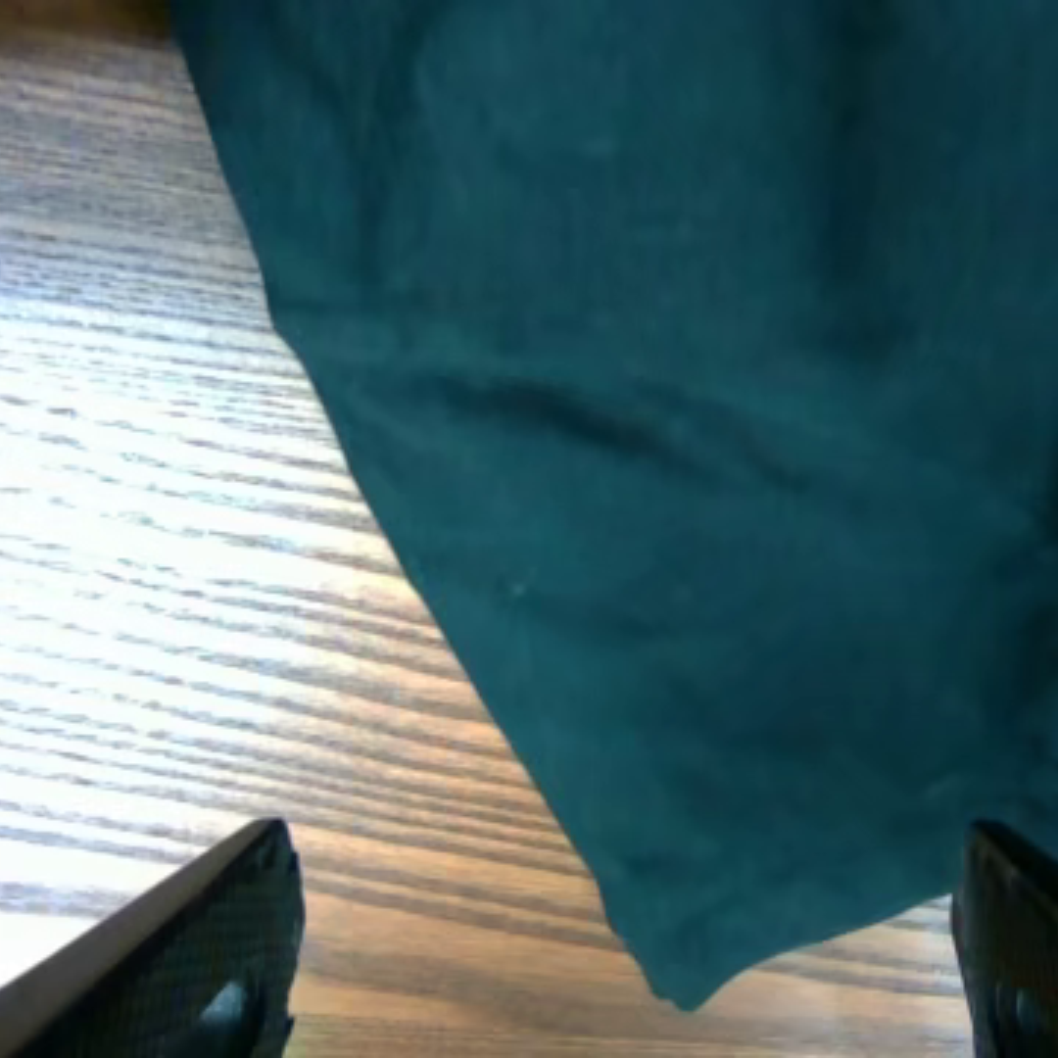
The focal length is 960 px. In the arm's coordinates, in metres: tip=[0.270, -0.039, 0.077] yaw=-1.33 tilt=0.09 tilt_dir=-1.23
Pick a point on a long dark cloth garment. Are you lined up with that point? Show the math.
Long dark cloth garment: at (886, 336)
Where the gripper would land: (586, 501)
Gap right in the image ≈ 0.053 m
Gap up in the image ≈ 0.030 m
Image right, in the arm's axes = (cos(yaw), sin(yaw)) = (cos(-1.33), sin(-1.33)) = (0.238, -0.971)
Image up, in the arm's axes = (-sin(yaw), cos(yaw)) = (0.971, 0.238)
Move = gap right × image right + gap up × image up = 0.053 × (0.238, -0.971) + 0.030 × (0.971, 0.238) = (0.042, -0.044) m
New position = tip + move = (0.270, -0.039) + (0.042, -0.044) = (0.312, -0.083) m
Length of the move = √(0.042² + (-0.044)²) = 0.061 m
Lined up (within 0.02 m)? 0.061 ≥ 0.02, so no
